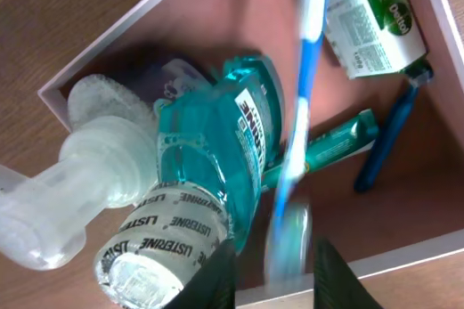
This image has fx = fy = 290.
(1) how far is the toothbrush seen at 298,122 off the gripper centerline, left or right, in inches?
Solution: right: 1.0
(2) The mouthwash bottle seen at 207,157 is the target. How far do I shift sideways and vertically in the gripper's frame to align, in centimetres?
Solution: left: 2.2, up: 2.4
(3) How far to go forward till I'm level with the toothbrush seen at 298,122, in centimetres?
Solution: 14.8
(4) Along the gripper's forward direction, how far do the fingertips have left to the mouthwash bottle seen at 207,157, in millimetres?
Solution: 23
